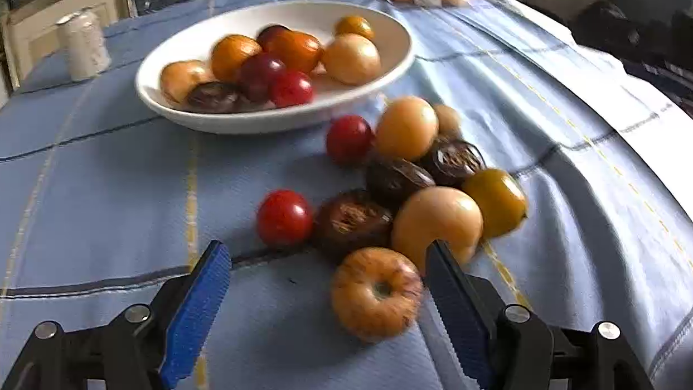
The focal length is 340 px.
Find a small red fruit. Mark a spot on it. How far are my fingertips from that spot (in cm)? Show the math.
Where the fingertips would meet: pixel (328, 246), depth ≈ 13.1 cm
Small red fruit: pixel (291, 87), depth ≈ 23.6 cm
Ahead = object depth - fingertip depth = 23.6 - 13.1 = 10.5 cm
Right of the fingertips ≈ -2.6 cm
Down from the fingertips ≈ -8.3 cm
Straight-line distance = √(ahead² + right² + down²) = √(10.5² + (-2.6)² + (-8.3)²) = 13.6 cm
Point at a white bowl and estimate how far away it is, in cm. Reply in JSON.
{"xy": [313, 17], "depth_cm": 38.6}
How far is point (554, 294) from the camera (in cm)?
14.1
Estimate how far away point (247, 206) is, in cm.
20.2
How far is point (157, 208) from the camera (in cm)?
20.1
